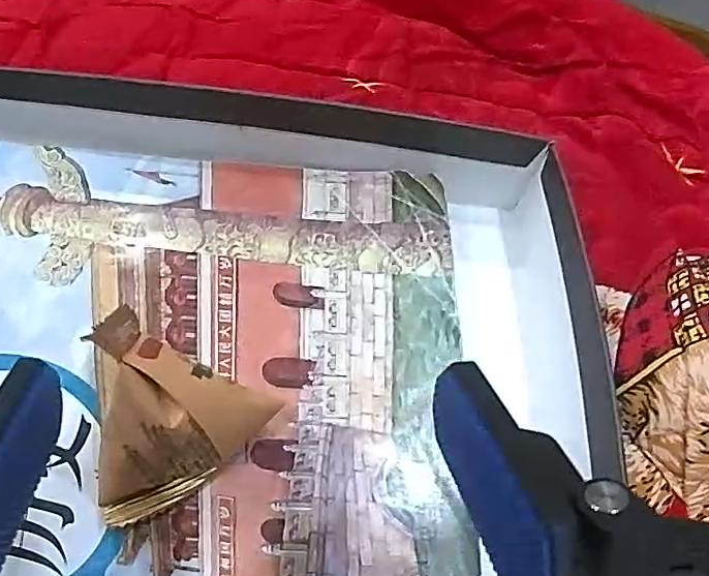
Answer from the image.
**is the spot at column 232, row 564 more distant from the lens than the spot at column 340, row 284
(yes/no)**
No.

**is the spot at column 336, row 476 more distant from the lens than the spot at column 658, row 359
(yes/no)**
No.

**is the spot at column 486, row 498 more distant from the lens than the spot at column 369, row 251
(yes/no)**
No.

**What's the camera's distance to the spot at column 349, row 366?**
0.201 metres.

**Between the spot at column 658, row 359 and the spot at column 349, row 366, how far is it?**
0.117 metres.

